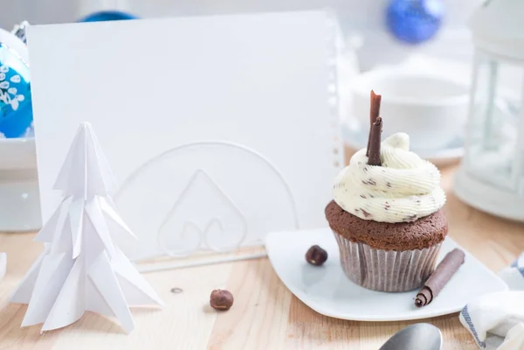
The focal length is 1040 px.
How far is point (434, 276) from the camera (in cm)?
63.3
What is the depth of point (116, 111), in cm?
68.1
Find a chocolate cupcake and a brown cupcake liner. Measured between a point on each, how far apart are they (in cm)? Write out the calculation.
Chocolate cupcake: at (389, 215), depth ~ 61.3 cm
Brown cupcake liner: at (386, 265), depth ~ 62.9 cm
Offset in the image plane ~ 3.1 cm
Depth offset = 62.9 - 61.3 = 1.6 cm
Total distance = sqrt(offset in the image plane**2 + depth offset**2) = sqrt(3.1**2 + 1.6**2) = 3.5 cm
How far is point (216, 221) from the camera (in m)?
0.695
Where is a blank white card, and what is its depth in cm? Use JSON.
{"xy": [196, 122], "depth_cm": 69.4}
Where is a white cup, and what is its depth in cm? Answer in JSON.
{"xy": [414, 106], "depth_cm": 79.4}
